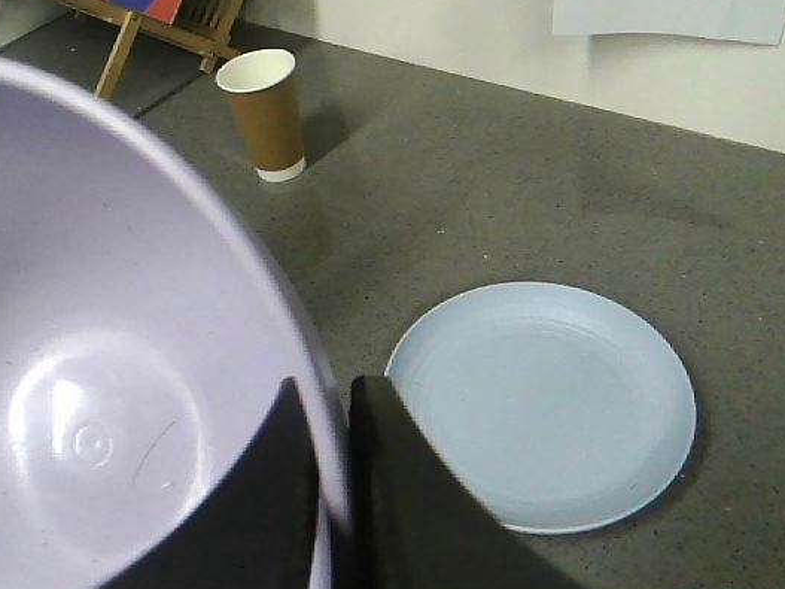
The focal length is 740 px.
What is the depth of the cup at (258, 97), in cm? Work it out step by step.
Physical span ≈ 14.6 cm
Edges: (253, 50), (267, 181)
Span in the image = sqrt((267 - 253)^2 + (181 - 50)^2) = 132 px
Distance = focal length * physical span / span in the image = 740 * 14.6 / 132 = 81.8 cm
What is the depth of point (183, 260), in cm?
14.8
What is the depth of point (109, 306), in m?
0.162
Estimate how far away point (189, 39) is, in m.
1.038
